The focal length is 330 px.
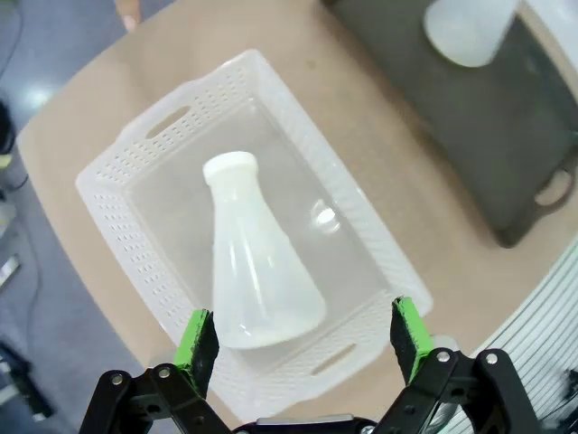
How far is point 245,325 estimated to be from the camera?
0.820 feet

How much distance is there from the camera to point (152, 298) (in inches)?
10.46

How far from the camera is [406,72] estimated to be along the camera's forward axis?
34.9 cm

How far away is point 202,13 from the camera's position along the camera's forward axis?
341 millimetres

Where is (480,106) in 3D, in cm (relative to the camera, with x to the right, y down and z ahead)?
(24.7, -14.8, 35.2)

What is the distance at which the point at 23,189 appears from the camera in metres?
1.17

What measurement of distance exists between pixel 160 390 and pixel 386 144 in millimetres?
332

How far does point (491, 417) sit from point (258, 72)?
0.30m

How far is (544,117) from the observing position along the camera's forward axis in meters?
0.35

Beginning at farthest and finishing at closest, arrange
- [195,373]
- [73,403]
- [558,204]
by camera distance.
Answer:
1. [73,403]
2. [558,204]
3. [195,373]

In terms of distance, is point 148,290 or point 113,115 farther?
point 113,115

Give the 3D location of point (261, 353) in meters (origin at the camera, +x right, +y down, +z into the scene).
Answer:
(-0.030, 0.146, 0.344)

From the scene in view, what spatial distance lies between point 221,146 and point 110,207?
13.3 centimetres

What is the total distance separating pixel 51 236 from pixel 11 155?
0.50m

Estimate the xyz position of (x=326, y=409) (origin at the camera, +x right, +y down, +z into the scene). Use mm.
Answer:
(46, 225, 347)

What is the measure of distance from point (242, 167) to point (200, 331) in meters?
0.19

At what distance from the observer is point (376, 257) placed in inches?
12.99

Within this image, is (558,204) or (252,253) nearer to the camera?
(252,253)

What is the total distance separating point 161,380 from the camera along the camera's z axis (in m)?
0.09

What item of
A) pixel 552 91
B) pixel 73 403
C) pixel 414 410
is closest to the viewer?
pixel 414 410

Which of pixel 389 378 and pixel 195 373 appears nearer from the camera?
pixel 195 373

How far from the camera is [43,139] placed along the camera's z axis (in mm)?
332

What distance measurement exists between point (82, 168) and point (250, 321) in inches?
10.71
